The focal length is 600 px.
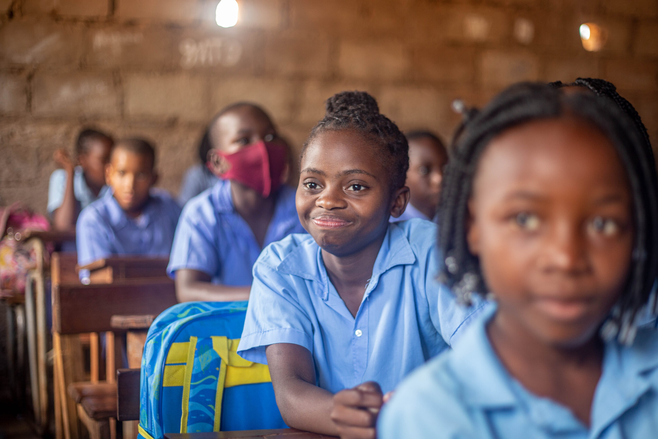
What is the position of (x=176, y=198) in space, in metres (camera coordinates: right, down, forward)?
(-1.16, -0.16, 4.56)

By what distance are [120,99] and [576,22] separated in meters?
3.84

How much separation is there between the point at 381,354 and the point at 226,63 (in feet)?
12.0

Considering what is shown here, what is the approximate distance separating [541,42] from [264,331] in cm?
464

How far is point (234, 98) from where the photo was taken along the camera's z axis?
4.62 metres

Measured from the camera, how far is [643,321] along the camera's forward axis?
3.81 ft

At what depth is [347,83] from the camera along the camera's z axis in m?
4.86

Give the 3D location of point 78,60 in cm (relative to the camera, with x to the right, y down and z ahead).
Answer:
(-182, -115, 432)

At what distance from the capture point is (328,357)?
141 centimetres

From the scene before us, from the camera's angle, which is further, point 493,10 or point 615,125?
point 493,10

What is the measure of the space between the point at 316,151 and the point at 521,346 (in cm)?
81

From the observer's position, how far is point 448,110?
5.07 meters

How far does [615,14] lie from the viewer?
17.0 feet

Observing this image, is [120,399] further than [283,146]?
No

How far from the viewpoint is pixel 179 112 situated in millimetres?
4570

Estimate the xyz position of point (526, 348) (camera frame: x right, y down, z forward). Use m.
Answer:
(0.26, 0.17, 0.78)

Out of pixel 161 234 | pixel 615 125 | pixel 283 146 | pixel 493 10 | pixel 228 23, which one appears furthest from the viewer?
pixel 493 10

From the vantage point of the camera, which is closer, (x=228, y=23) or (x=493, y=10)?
(x=228, y=23)

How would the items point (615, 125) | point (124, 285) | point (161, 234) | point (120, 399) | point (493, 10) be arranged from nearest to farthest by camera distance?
1. point (615, 125)
2. point (120, 399)
3. point (124, 285)
4. point (161, 234)
5. point (493, 10)

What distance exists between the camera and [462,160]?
805 mm

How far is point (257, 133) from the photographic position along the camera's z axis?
271 centimetres

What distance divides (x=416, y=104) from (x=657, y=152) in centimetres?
234

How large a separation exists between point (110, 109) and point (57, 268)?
1.96m
